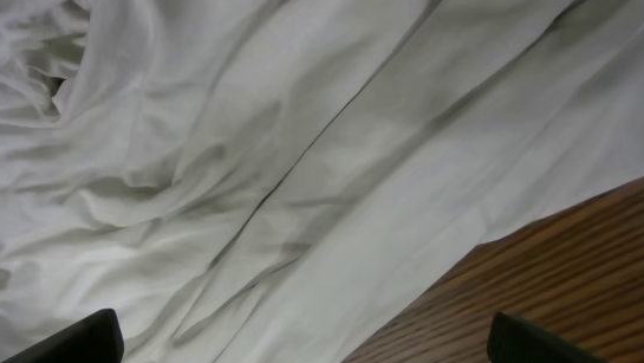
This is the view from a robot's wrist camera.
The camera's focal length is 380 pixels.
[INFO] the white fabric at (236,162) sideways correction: left 41 millimeters
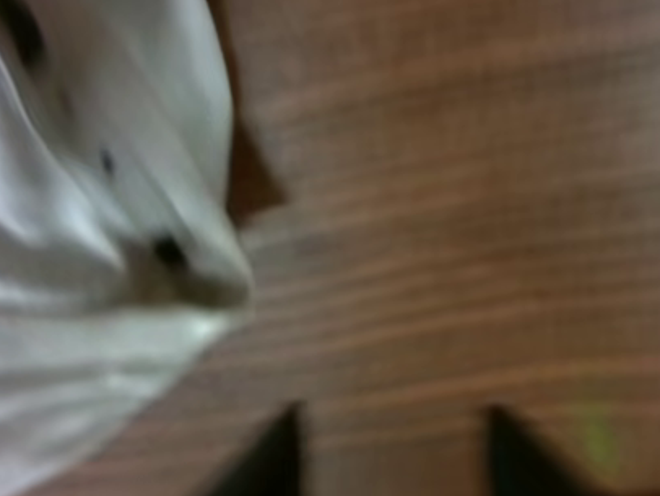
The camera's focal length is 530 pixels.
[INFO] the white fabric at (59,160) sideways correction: left 77 millimeters
